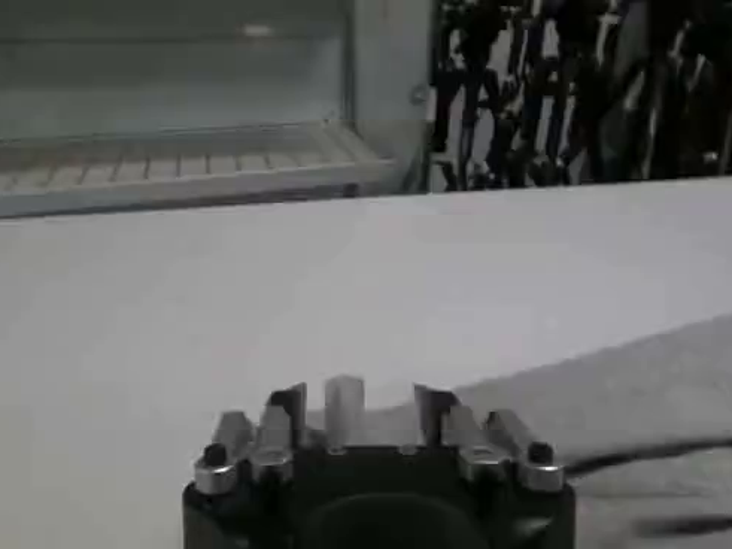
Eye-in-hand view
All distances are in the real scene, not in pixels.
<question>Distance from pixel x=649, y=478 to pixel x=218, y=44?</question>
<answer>1.192 meters</answer>
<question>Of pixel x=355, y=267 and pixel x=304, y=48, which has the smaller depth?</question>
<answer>pixel x=355, y=267</answer>
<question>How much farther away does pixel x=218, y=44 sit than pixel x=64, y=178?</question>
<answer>0.252 meters</answer>
